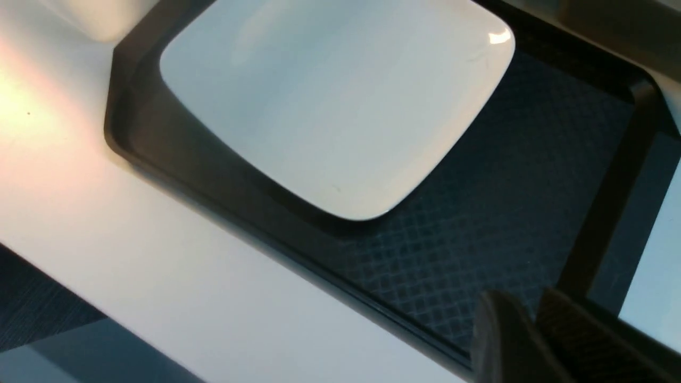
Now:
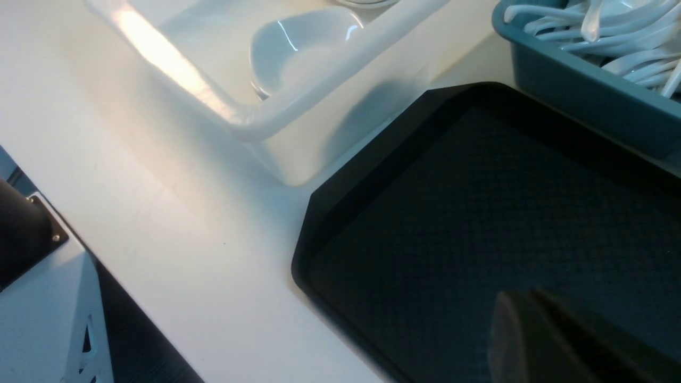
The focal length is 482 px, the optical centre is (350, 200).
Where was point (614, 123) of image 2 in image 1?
out of view
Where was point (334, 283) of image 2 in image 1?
[158, 144]
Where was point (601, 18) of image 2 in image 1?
out of view
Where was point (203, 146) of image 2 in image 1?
out of view
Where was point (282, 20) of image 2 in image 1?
out of view
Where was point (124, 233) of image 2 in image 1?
out of view
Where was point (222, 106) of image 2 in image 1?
out of view
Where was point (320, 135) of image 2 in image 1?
out of view
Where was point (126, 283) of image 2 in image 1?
out of view
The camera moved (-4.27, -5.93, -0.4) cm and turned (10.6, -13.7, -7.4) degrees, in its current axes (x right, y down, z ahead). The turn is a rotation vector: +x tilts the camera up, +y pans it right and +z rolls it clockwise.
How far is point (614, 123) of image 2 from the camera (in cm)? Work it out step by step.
Same point in image 1: out of view, so can't triangulate
Depth ≈ 45.5 cm
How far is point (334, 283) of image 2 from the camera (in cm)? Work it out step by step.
Same point in image 1: (158, 144)
Lens distortion: small
Corrected for the turn = (158, 144) rotated by (-10.6, 13.7, 7.4) degrees = (285, 219)
Shift in y = 219 − 283 = -64 px
Pixels from centre = 219 − 200 = 19 px
Depth = (focal length × move down − pixels from centre × move ahead) ÷ shift = (482 × (-5.93) − 19 × (-0.4)) ÷ (-64) = (-2858.26 − (-7.6)) ÷ (-64) = -2850.66 ÷ (-64) = 44.5 cm
